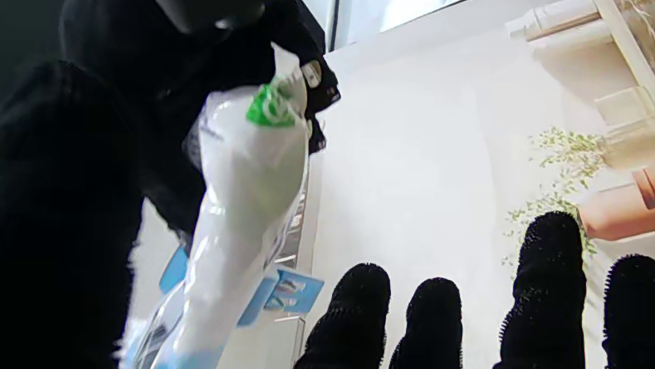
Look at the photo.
Next: the surface at (641, 252) or the surface at (512, 271), which is closer to the camera?
the surface at (641, 252)
Give me the range from the camera to the surface at (602, 23). A rough figure will do.
approximately 31 inches
For this photo, is the surface at (341, 258) or the surface at (619, 245) closer to the camera?
the surface at (619, 245)
The surface at (407, 220) — depth? A rough figure will do.
approximately 32 inches
If I'm looking through this camera, how far away is the surface at (556, 162)? A rough figure will do.
approximately 28 inches
